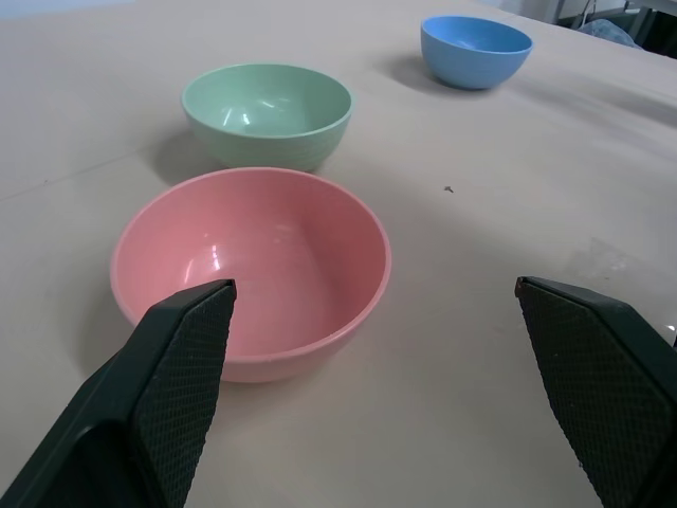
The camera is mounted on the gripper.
Q: What is the depth value of the surface at x=537, y=259?
1) 193 mm 2) 287 mm
A: 2
Q: What's the z-distance of the surface at x=406, y=93 from the camera?
1) 465 mm 2) 180 mm 3) 290 mm
A: 1
Q: Please compute the straight-line distance between the surface at x=622, y=340 and the surface at x=581, y=232.
1) 561 mm 2) 398 mm 3) 200 mm 4) 282 mm
A: 4
Q: Is the surface at x=270, y=75 more in the foreground than the surface at x=581, y=232?
1) No 2) Yes
A: 1
Q: how far away is the surface at x=622, y=340 from the camera in this shot
1) 67 mm 2) 103 mm
A: 1
Q: Which one is deeper in the image, the surface at x=251, y=223 or the surface at x=533, y=90?
1) the surface at x=533, y=90 2) the surface at x=251, y=223
A: 1
